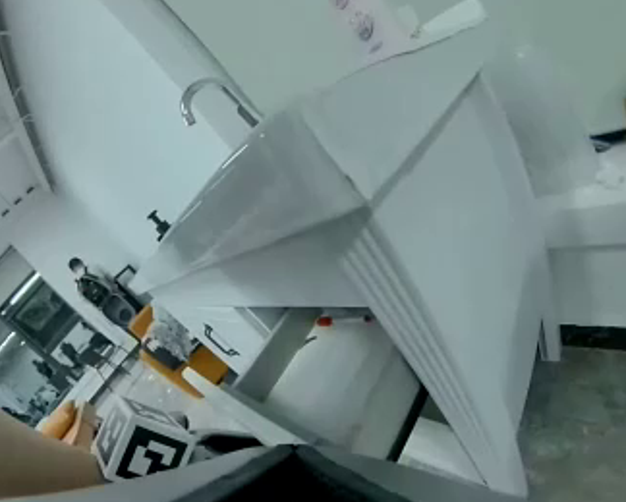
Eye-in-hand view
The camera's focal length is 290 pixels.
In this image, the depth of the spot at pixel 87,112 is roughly 134 centimeters.
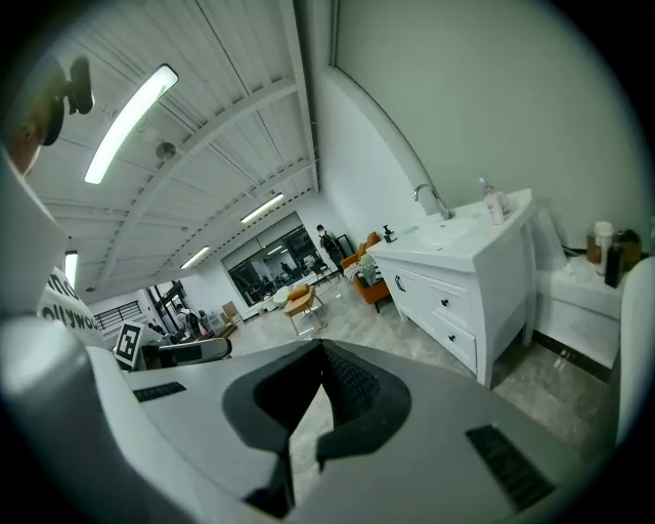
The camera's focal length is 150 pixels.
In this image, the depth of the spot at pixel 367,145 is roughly 121 centimeters.
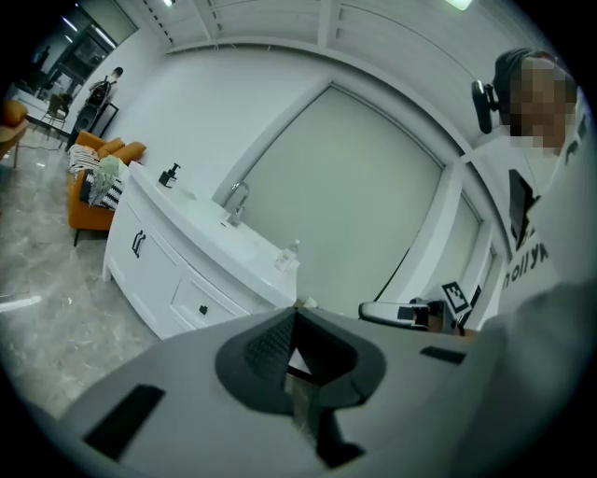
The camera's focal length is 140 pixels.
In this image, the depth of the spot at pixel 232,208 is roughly 109 centimeters.
